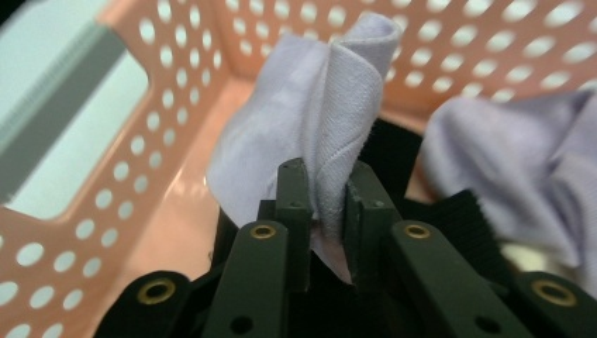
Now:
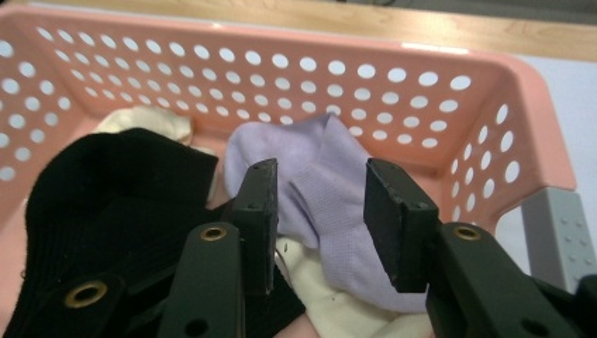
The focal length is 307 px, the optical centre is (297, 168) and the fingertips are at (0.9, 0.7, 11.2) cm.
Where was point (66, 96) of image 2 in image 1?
[220, 51]
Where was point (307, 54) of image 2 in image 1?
out of view
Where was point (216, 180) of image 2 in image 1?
[416, 165]
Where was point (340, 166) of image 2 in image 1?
out of view
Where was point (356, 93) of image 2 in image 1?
out of view
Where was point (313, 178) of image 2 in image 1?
[585, 177]
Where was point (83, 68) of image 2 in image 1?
[252, 17]
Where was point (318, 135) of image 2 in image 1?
[561, 119]
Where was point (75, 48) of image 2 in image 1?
out of view
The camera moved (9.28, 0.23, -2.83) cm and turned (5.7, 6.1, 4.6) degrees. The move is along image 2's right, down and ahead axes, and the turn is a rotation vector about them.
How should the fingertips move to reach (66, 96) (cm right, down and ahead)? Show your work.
Same point in image 1: (220, 51)
Lens distortion: small
Corrected for the turn = (220, 51) rotated by (-5.7, -6.1, -4.6) degrees = (179, 89)
Shift in x = 179 − 66 = 113 px
Pixels from centre = 179 − 297 = -118 px
Depth = (focal length × move right − pixels from centre × move ahead) ÷ shift = (307 × 9.28 − (-118) × (-2.83)) ÷ 113 = (2848.96 − 333.94) ÷ 113 = 2515.02 ÷ 113 = 22.3 cm
Right of the camera ≈ -17.0 cm
Down from the camera ≈ -5.3 cm
Offset = (right, down, depth) − fingertips = (-17.0, -5.3, 22.3) − (0.9, 0.7, 11.2) = (-17.9, -6.0, 11.1) cm
Between the fingers? no
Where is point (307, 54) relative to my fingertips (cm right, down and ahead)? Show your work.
Same point in image 1: out of view, so can't triangulate
Depth by eye ≈ 15.3 cm
Right of the camera = (x − centre x) × depth ÷ focal length = (307 − 297) × 15.3 ÷ 307 = 0.5 cm
Down from the camera = (y − centre y) × depth ÷ focal length = (54 − 168) × 15.3 ÷ 307 = -5.7 cm
Offset = (right, down, depth) − fingertips = (0.5, -5.7, 15.3) − (0.9, 0.7, 11.2) = (-0.4, -6.4, 4.1) cm
Between the fingers? no
